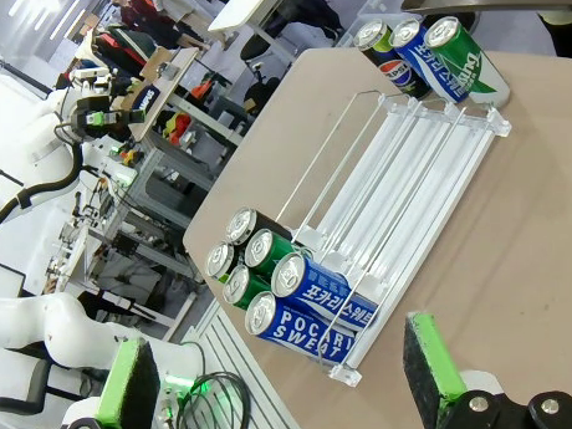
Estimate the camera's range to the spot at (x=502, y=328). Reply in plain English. The spot at (x=502, y=328) has a depth from the camera of 409 millimetres.
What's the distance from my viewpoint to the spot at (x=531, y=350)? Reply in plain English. From the lens, the spot at (x=531, y=350) is about 375 millimetres away.
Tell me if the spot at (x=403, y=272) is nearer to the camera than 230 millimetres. nope
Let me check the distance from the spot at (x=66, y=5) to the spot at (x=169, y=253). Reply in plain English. Measured in 3D, the distance from the spot at (x=66, y=5) to the spot at (x=169, y=253) is 3365 millimetres.
